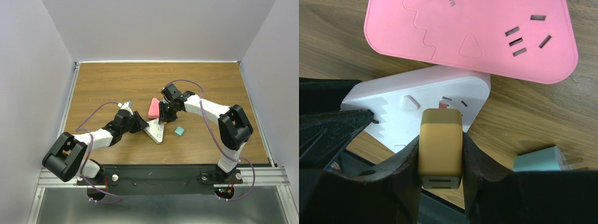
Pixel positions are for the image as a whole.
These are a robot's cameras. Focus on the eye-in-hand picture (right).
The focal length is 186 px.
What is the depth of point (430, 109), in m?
0.124
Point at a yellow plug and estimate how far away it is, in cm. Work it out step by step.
Position in the image: (440, 144)
Edge pixels: (440, 108), (440, 189)
Size in the image = 189 - 108 = 81 px
Real size ≈ 5.1 cm
Depth = focal length · real size / size in the image = 186 · 5.1 / 81 = 11.7 cm
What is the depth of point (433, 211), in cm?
35.8
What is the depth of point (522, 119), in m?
0.173
